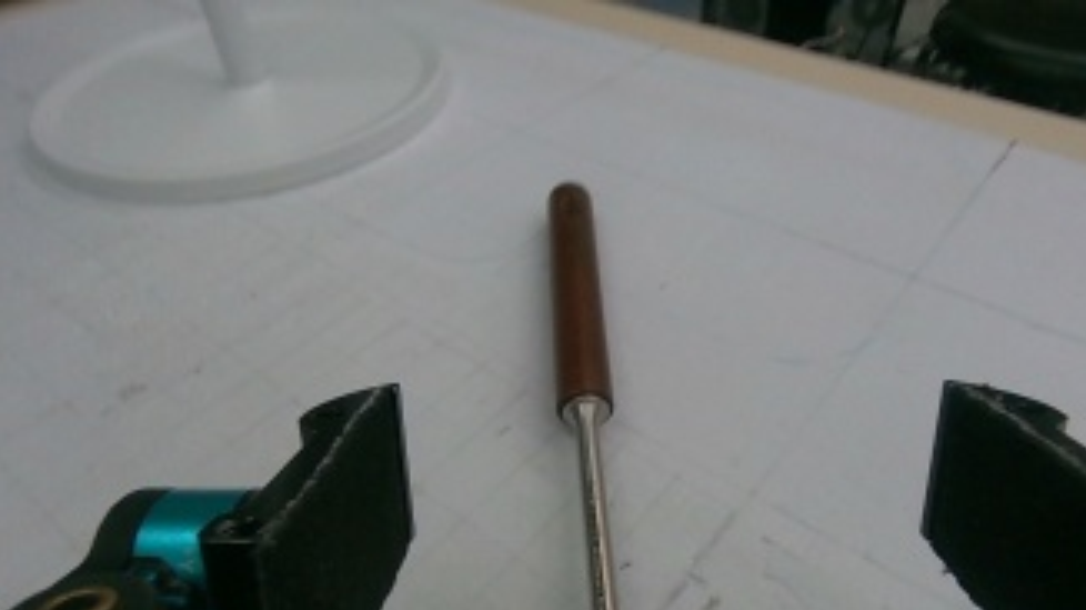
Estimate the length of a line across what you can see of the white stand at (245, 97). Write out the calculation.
Real span ≈ 20.7 cm
Edges: (33, 115), (448, 80)
Span in pixels = sqrt((448 - 33)^2 + (115 - 80)^2) = 416 px
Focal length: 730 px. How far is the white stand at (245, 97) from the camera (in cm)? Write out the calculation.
Depth = focal length * real span / span in pixels = 730 * 20.7 / 416 = 36.3 cm
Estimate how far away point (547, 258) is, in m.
0.286
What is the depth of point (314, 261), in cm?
28.8
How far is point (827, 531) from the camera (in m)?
0.198
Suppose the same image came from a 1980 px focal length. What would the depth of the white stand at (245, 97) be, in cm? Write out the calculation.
Depth = focal length * real span / span in pixels = 1980 * 20.7 / 416 = 98.5 cm
